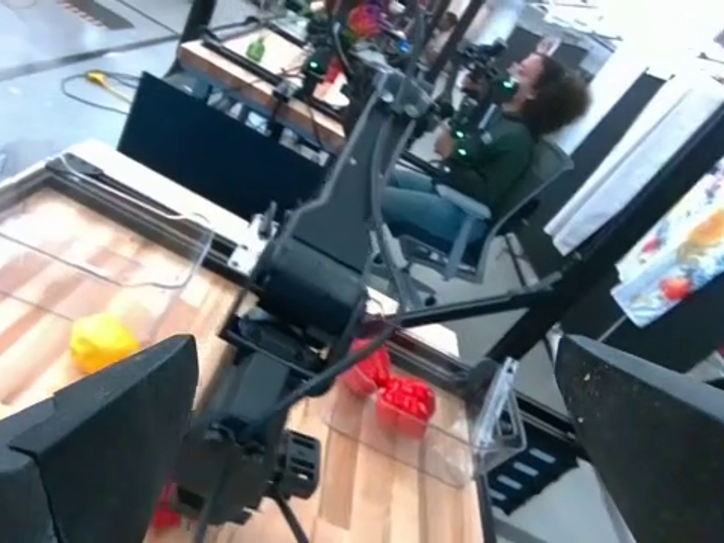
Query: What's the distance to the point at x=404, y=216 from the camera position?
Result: The camera is 84.3in from the point at x=404, y=216.
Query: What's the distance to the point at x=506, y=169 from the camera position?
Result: The camera is 84.5in from the point at x=506, y=169.
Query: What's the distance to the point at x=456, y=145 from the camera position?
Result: The camera is 80.4in from the point at x=456, y=145.
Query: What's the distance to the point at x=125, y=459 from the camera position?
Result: The camera is 3.0in from the point at x=125, y=459.
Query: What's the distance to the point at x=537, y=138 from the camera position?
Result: The camera is 85.4in from the point at x=537, y=138.
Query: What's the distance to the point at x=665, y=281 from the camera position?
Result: The camera is 108.4in from the point at x=665, y=281.
